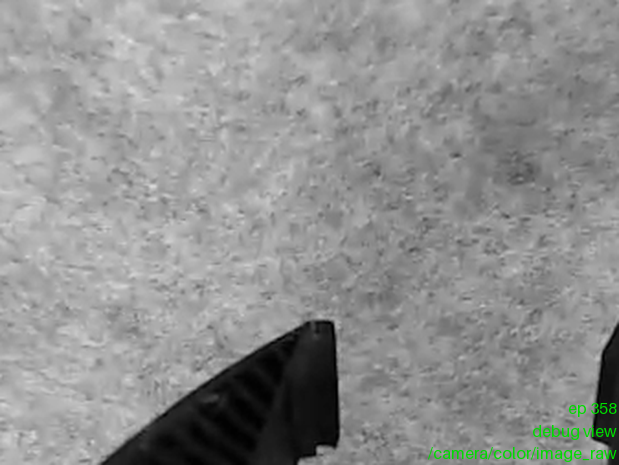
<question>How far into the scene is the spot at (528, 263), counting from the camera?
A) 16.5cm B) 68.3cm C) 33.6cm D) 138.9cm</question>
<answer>A</answer>
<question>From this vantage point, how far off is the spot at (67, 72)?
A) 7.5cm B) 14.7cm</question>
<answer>B</answer>
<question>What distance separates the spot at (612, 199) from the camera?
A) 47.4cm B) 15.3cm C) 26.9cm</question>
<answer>B</answer>
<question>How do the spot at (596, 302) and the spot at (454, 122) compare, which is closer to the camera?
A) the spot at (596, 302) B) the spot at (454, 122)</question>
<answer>B</answer>
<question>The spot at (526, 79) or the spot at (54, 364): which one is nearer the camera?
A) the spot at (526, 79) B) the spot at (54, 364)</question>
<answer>A</answer>
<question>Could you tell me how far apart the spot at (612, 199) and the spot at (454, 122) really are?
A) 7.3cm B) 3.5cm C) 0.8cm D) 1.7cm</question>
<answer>B</answer>
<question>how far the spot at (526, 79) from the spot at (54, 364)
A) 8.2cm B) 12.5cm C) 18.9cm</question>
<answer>B</answer>
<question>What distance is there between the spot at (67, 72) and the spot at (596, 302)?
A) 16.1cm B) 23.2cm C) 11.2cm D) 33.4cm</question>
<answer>C</answer>
